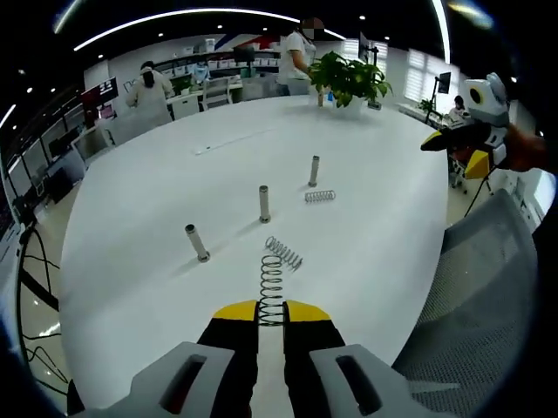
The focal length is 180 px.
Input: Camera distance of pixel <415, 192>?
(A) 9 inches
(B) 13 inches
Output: B
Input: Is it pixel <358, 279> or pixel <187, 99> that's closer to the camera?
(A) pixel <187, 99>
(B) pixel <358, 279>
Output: B
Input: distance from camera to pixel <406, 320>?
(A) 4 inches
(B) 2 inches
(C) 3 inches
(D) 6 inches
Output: D
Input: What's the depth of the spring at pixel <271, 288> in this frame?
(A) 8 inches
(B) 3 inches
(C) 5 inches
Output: A
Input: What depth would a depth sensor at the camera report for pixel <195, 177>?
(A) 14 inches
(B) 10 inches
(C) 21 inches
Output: A
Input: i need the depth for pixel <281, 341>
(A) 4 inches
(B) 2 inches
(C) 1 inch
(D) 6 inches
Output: D
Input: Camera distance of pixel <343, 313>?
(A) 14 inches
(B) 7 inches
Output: B
